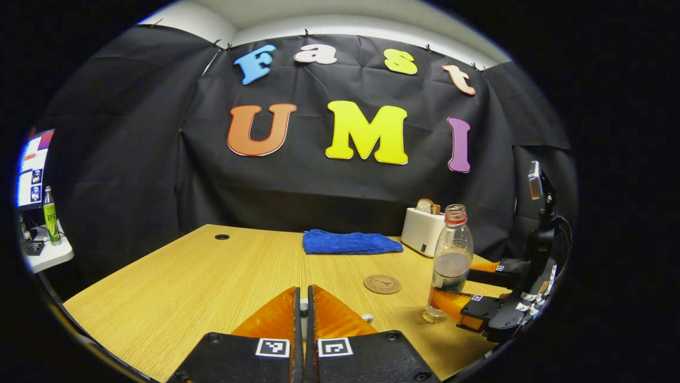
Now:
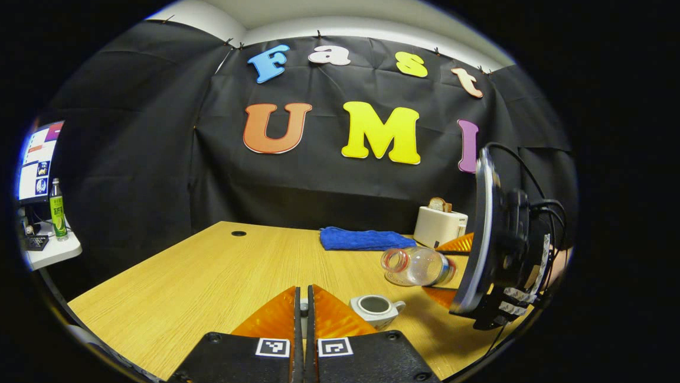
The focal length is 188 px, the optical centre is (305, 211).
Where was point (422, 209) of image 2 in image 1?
[409, 211]
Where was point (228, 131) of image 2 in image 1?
[213, 134]
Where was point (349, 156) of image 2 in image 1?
[333, 157]
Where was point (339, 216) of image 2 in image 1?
[324, 218]
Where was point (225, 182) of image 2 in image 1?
[210, 185]
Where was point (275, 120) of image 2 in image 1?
[259, 121]
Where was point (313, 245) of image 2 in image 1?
[295, 249]
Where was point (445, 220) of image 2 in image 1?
[432, 223]
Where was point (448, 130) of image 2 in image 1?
[438, 129]
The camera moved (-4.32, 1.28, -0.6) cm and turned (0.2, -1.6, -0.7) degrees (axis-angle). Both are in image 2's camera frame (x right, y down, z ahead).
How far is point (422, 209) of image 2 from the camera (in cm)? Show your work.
Match in image 1: (409, 211)
Lens distortion: too large to triangulate
Estimated depth ≈ 63.4 cm
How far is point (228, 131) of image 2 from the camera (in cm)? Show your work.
Match in image 1: (213, 134)
Lens distortion: too large to triangulate
Estimated depth ≈ 74.5 cm
